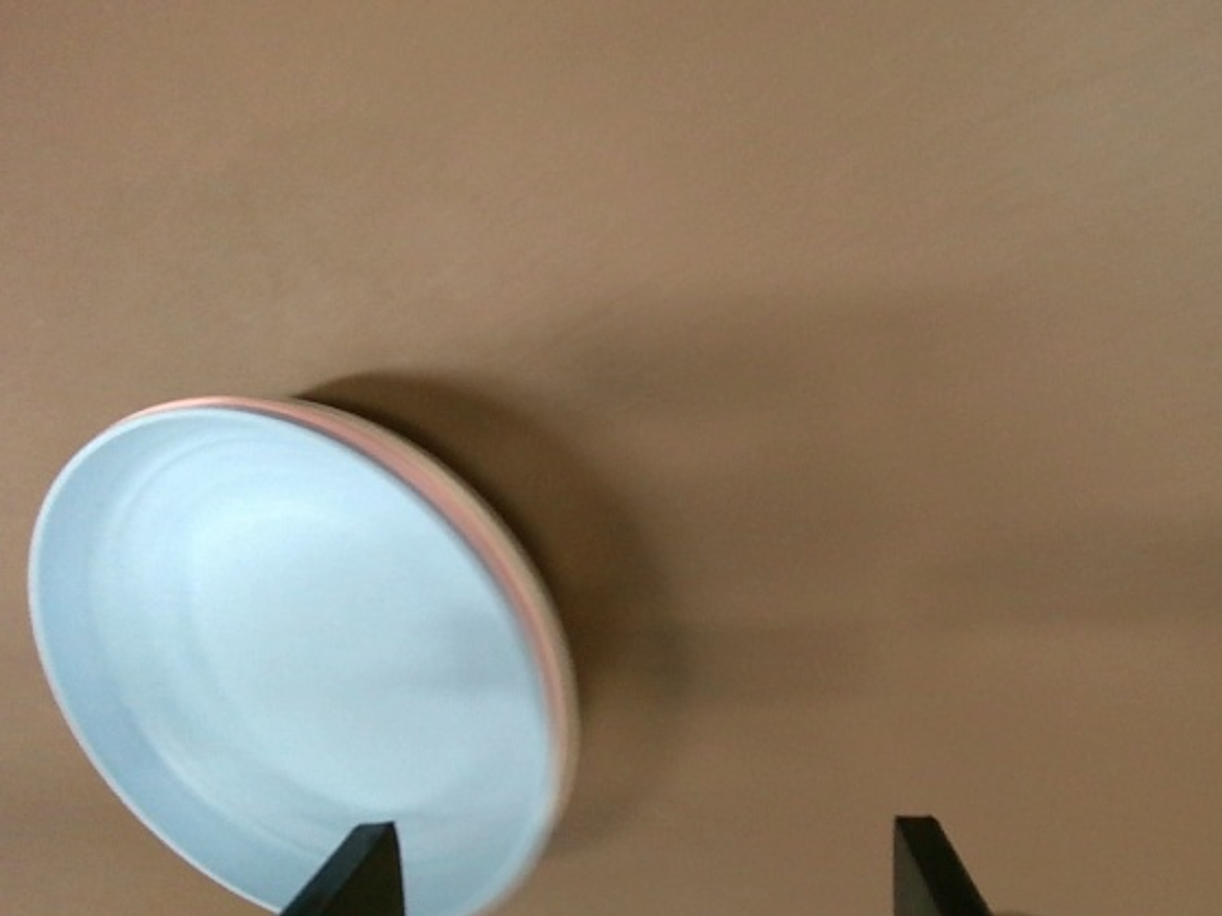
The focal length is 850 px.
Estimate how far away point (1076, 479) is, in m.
0.238
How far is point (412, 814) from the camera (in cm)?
30.9
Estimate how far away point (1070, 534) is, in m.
0.243
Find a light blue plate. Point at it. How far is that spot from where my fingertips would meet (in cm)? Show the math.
Where the fingertips would meet: at (649, 836), depth ≈ 16.4 cm
Light blue plate: at (298, 639), depth ≈ 30.0 cm
Ahead = object depth − fingertip depth = 30.0 − 16.4 = 13.6 cm
Right of the fingertips ≈ -13.4 cm
Down from the fingertips ≈ -2.0 cm
Total distance = √(ahead² + right² + down²) = √(13.6² + (-13.4)² + (-2.0)²) = 19.2 cm
